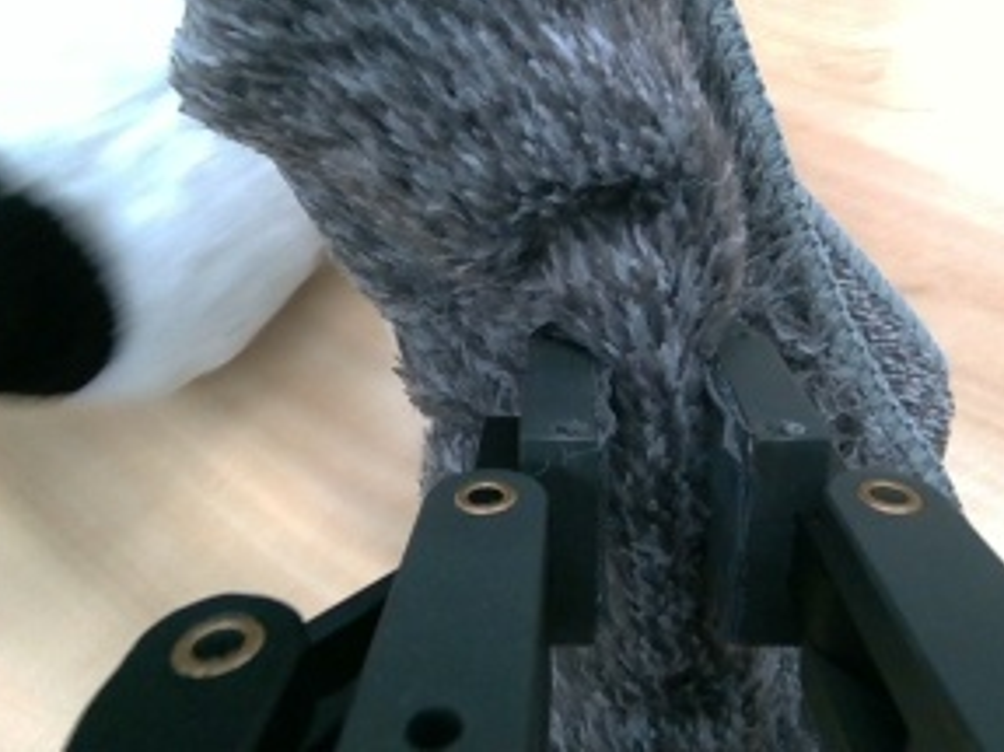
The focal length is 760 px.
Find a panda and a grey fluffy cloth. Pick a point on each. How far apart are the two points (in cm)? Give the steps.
Panda: pixel (78, 246), depth: about 14.6 cm
Grey fluffy cloth: pixel (481, 68), depth: about 8.2 cm
Gap across the image: about 8.7 cm
Depth gap = 14.6 - 8.2 = 6.4 cm
Distance = sqrt(gap across the image^2 + depth gap^2) = sqrt(8.7^2 + 6.4^2) = 10.8 cm
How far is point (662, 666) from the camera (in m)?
0.094
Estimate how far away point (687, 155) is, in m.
0.088
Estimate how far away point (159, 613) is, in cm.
18.7
